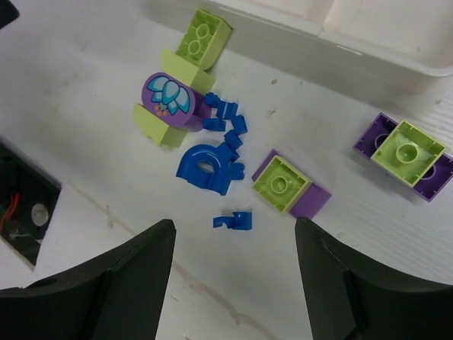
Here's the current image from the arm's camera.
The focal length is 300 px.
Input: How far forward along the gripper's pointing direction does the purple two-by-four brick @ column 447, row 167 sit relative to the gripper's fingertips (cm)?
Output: About 5.4 centimeters
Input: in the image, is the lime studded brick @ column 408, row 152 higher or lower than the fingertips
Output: Higher
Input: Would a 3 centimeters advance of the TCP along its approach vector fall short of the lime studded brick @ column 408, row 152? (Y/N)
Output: Y
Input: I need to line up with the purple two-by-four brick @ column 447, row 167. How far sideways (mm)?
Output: Right 139 millimeters
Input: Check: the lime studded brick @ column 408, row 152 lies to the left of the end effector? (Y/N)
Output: N
